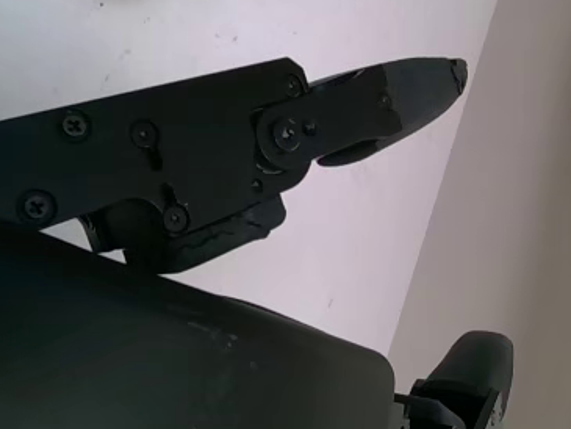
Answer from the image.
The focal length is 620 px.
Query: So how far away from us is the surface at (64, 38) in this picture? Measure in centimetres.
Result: 25.5 cm
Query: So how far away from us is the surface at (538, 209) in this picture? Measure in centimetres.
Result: 69.5 cm
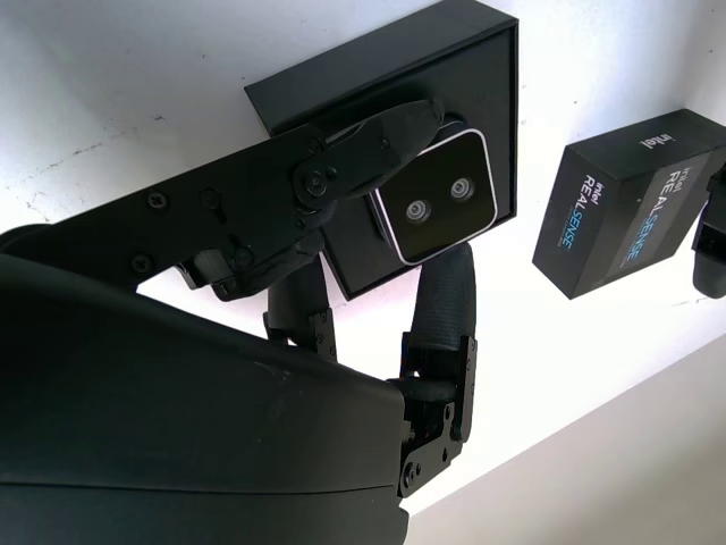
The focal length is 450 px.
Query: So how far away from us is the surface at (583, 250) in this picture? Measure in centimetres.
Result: 24.8 cm
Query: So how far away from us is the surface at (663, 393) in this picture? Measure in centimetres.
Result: 61.5 cm
